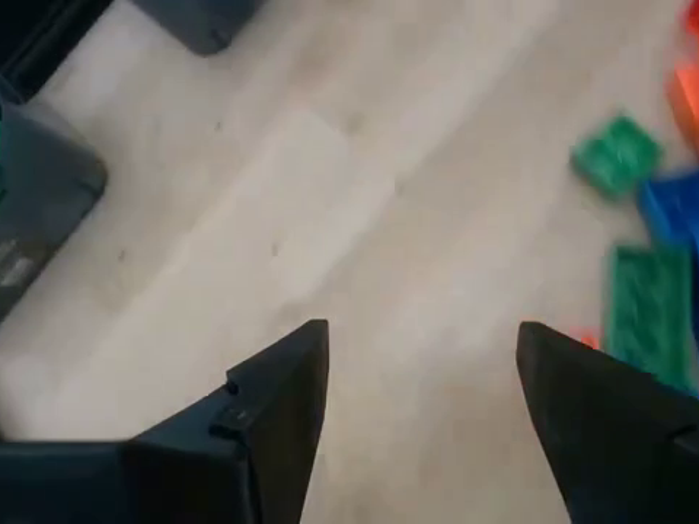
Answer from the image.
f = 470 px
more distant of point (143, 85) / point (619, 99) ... Point (143, 85).
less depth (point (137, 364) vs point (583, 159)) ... Point (583, 159).
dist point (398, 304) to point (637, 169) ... 0.139 m.
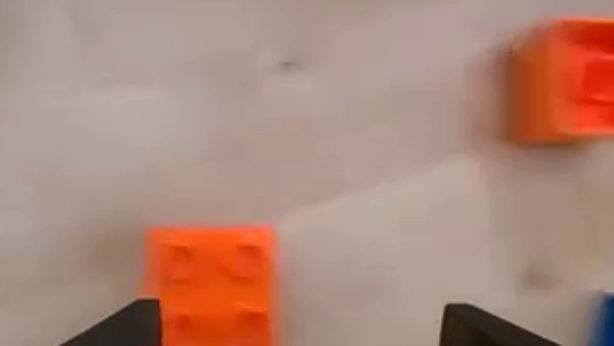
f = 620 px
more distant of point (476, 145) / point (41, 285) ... Point (476, 145).
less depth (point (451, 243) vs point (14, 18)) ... Point (14, 18).
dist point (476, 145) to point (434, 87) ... 0.021 m.
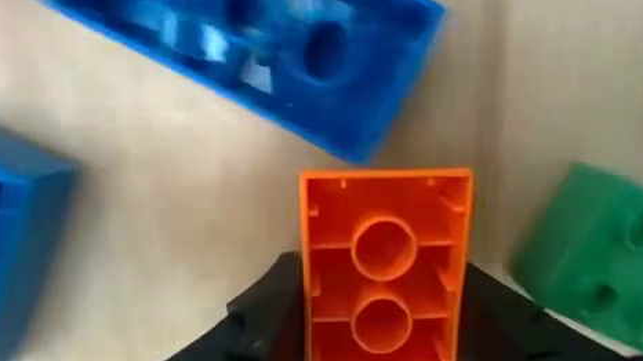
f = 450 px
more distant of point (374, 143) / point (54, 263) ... Point (54, 263).
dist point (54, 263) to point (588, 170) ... 0.131 m.
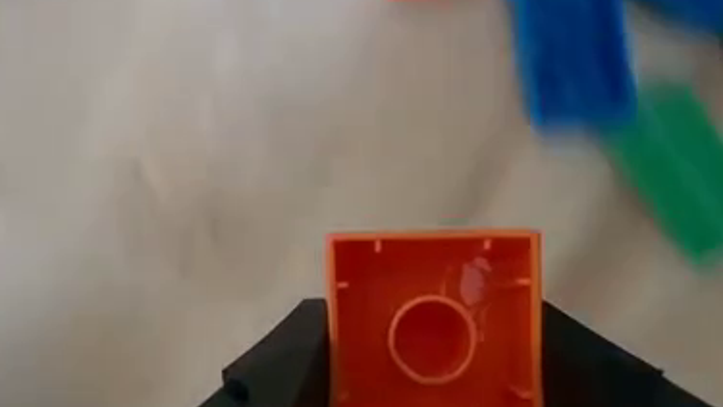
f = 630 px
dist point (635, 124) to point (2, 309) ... 0.259 m.
